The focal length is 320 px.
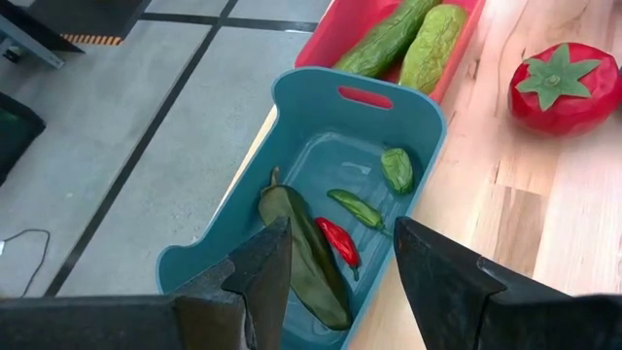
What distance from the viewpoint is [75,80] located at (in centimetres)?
201.5

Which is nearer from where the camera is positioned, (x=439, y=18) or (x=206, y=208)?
(x=439, y=18)

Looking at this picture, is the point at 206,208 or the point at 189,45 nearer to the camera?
the point at 206,208

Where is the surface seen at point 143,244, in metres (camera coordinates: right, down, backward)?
(-0.733, 0.284, -1.342)

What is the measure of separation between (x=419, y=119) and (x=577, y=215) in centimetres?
13.5

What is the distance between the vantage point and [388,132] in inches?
10.50

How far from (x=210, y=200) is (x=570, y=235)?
1.272 metres

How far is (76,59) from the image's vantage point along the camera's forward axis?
212.0 cm

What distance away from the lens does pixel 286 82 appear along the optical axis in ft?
0.856

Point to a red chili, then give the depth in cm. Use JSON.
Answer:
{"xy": [339, 241], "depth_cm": 25.8}

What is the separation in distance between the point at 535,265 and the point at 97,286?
1.590 m

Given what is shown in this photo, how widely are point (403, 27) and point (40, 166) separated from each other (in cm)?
219.5

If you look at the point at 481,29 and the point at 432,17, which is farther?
the point at 481,29

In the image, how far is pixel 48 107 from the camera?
1981mm

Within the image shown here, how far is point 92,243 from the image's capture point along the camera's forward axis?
1.423 metres

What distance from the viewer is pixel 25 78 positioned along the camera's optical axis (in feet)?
7.209

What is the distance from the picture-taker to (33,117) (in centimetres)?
185.1

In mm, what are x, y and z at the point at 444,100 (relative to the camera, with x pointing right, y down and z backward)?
(124, -74, -298)
